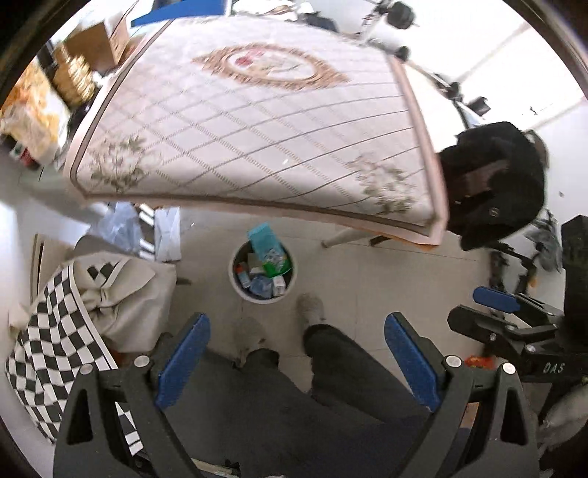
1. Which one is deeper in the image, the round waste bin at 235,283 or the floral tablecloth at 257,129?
The round waste bin, it's more distant.
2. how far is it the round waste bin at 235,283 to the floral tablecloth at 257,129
Estimated: 53 cm.
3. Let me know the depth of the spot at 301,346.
That's 102 cm.
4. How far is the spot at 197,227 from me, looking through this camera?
Close to 100 cm.
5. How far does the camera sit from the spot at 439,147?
Looks like 156 cm.
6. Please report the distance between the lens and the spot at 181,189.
Looks like 34 cm.
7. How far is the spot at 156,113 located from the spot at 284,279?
approx 68 cm
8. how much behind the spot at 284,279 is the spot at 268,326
Roughly 17 cm farther from the camera.
